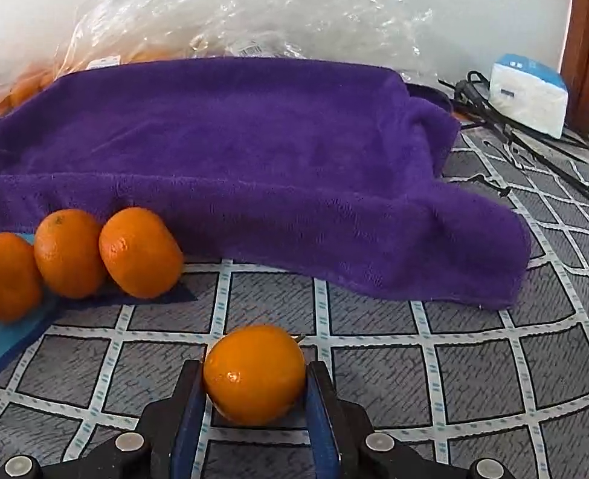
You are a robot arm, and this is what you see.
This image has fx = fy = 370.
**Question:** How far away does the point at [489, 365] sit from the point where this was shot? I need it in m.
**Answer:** 0.129

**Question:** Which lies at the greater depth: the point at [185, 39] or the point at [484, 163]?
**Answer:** point at [185, 39]

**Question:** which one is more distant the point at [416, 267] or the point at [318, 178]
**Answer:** point at [318, 178]

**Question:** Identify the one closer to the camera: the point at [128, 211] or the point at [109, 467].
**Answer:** point at [109, 467]

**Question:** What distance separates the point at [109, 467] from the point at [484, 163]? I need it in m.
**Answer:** 0.269

